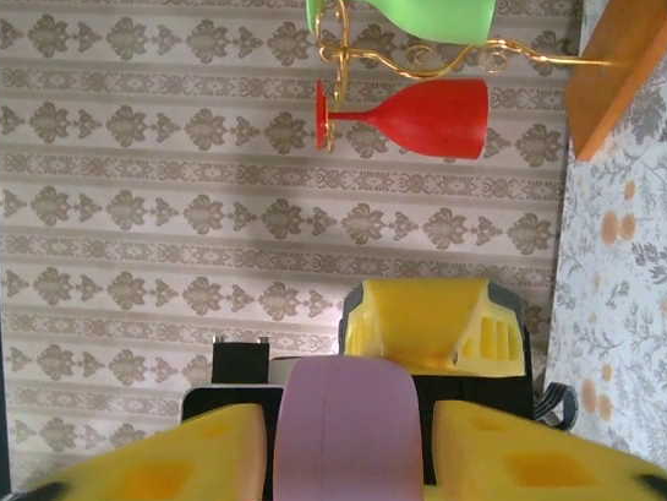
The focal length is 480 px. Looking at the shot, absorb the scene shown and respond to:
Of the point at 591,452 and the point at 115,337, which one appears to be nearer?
the point at 591,452

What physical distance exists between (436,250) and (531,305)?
0.182 metres

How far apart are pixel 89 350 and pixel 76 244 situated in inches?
7.64

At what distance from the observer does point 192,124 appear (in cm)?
80.0

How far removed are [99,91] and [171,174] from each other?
187mm

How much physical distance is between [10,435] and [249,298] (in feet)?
1.782

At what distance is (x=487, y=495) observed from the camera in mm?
62

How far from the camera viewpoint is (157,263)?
837 mm

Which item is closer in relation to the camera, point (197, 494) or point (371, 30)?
point (197, 494)

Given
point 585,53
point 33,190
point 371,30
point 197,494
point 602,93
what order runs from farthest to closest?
point 33,190, point 371,30, point 585,53, point 602,93, point 197,494

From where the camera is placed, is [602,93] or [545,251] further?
[545,251]

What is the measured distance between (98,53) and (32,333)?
0.514m

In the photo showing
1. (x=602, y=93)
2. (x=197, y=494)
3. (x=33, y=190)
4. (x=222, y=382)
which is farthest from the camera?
(x=33, y=190)

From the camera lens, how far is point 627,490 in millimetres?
59

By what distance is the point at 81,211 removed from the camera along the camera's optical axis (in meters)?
0.839

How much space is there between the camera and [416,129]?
47.5 centimetres

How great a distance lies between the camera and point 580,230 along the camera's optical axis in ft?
2.027

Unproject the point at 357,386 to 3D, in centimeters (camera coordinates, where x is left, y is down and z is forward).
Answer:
(-0.5, 2.5, 9.0)

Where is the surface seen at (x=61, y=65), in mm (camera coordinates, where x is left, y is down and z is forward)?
(463, -315, 811)

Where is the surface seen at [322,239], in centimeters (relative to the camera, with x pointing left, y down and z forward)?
(1.8, -1.9, 80.4)

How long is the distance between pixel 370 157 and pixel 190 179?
0.306 m

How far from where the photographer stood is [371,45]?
75.8cm

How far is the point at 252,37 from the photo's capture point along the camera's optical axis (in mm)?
773
